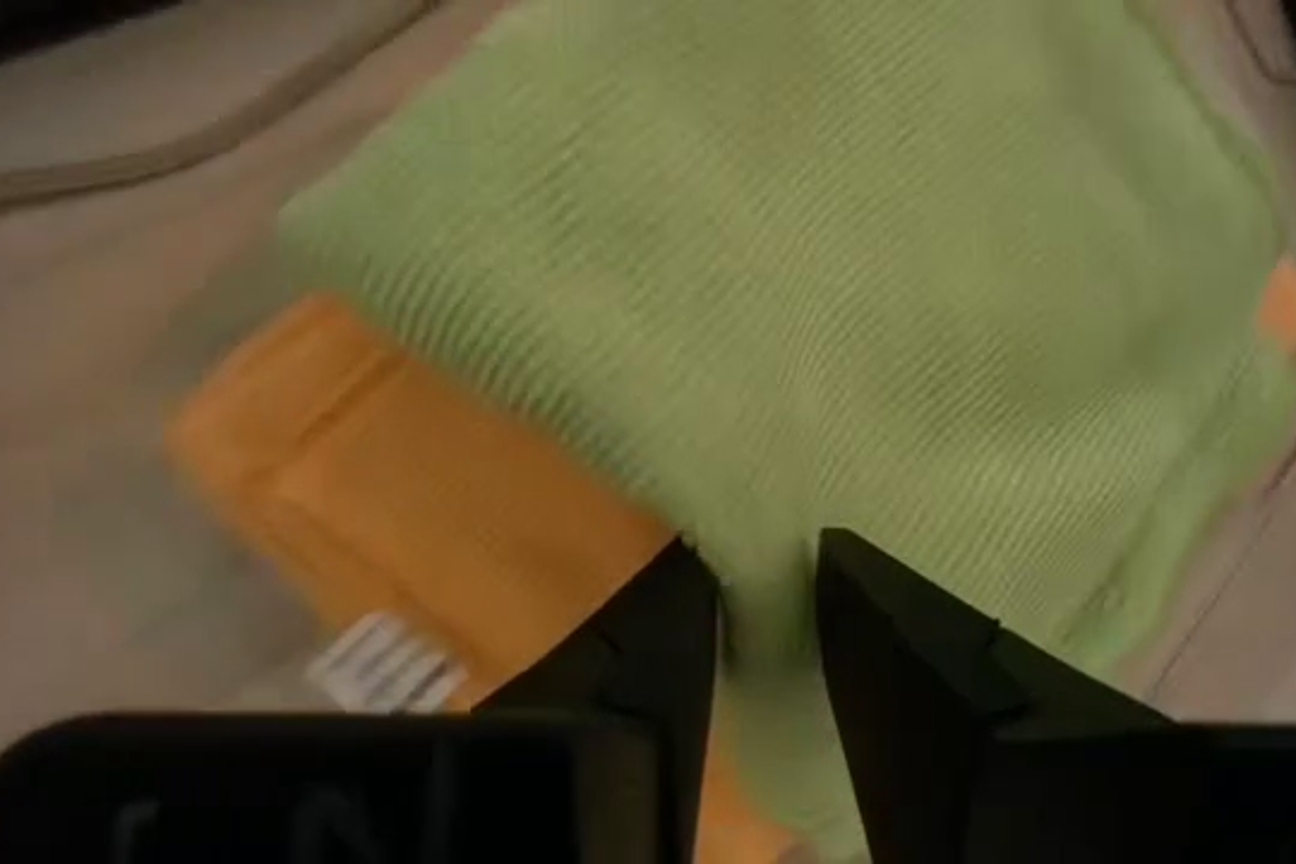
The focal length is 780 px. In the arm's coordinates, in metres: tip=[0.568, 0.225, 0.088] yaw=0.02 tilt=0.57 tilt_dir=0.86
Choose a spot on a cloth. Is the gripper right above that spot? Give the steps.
Cloth: pixel (416, 505)
Where the gripper would land: (614, 541)
Offset right in the picture ≈ -0.047 m
Offset up in the picture ≈ 0.009 m
Picture right, in the arm's axes = (cos(yaw), sin(yaw)) = (cos(0.02), sin(0.02)) = (1.000, 0.020)
Picture up, in the arm's axes = (-sin(yaw), cos(yaw)) = (-0.020, 1.000)
Move = offset right × picture right + offset up × picture up = -0.047 × (1.000, 0.020) + 0.009 × (-0.020, 1.000) = (-0.047, 0.008) m
Target = tip + move = (0.568, 0.225) + (-0.047, 0.008) = (0.521, 0.233) m
Distance to move = √((-0.047)² + 0.008²) = 0.048 m
Lined up (within 0.02 m)? 0.048 ≥ 0.02, so no
